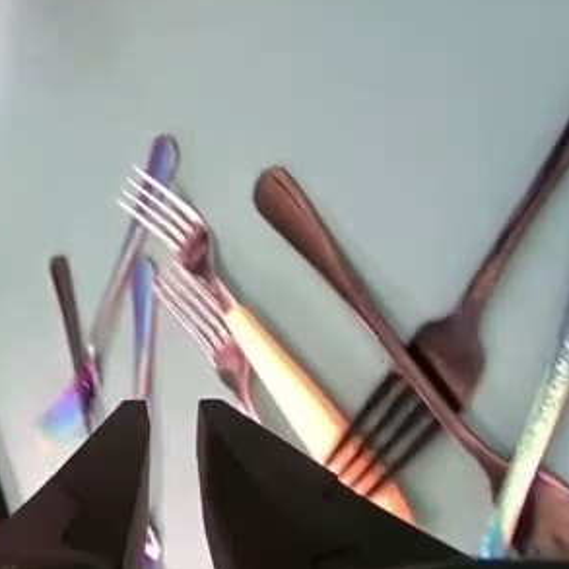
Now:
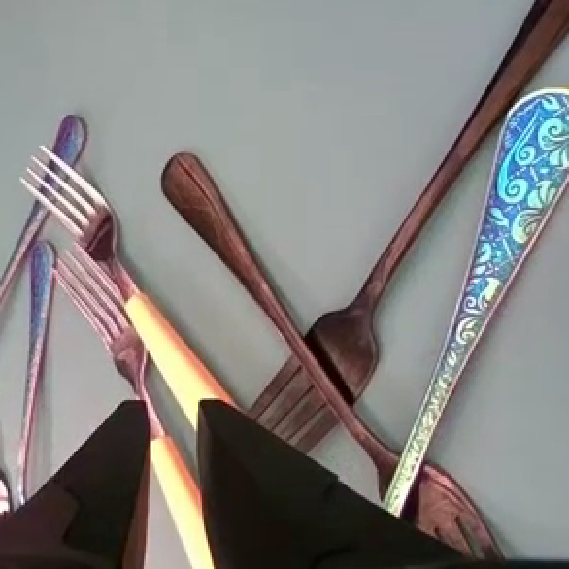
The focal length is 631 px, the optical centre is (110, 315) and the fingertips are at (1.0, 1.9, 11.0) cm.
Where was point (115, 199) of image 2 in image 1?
[210, 215]
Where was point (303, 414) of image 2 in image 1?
[408, 422]
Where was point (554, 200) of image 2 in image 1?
out of view
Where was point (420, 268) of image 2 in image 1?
[523, 275]
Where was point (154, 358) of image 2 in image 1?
[255, 368]
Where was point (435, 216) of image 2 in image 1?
[537, 223]
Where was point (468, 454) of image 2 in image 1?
out of view
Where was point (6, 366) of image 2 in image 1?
[115, 377]
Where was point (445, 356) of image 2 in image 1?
[554, 363]
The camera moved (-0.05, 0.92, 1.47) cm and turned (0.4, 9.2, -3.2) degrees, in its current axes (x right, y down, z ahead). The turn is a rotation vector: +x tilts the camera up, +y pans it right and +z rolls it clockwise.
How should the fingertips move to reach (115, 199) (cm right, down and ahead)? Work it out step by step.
In image 1: (210, 215)
Lens distortion: small
Corrected for the turn = (210, 215) rotated by (-0.4, -9.2, 3.2) degrees = (113, 224)
Parallax in y = 224 - 199 = 25 px
Pixels from centre = 224 - 315 = -91 px
Depth = (focal length * move down - pixels from centre * move ahead) / parallax = (631 * 0.92 - (-91) * 1.47) / 25 = (580.52 - (-133.77)) / 25 = 714.29 / 25 = 28.6 cm
Right of the camera = (x - centre x) * depth / focal length = (115 - 110) * 28.6 / 631 = 0.2 cm
Down from the camera = (y - centre y) * depth / focal length = (199 - 315) * 28.6 / 631 = -5.3 cm
From the fingertips = (right, down, depth) - fingertips = (0.2, -5.3, 28.6) - (1.0, 1.9, 11.0) = (-0.8, -7.2, 17.6) cm
Is that point where the fingertips would close? no
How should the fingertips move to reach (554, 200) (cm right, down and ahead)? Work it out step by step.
In image 1: out of view, so can't triangulate
Depth ~ 15.5 cm
Right of the camera ~ 11.1 cm
Down from the camera ~ -2.8 cm
From the fingertips = (right, down, depth) - fingertips = (11.1, -2.8, 15.5) - (1.0, 1.9, 11.0) = (10.1, -4.7, 4.5) cm
Is that point where the fingertips would close? no
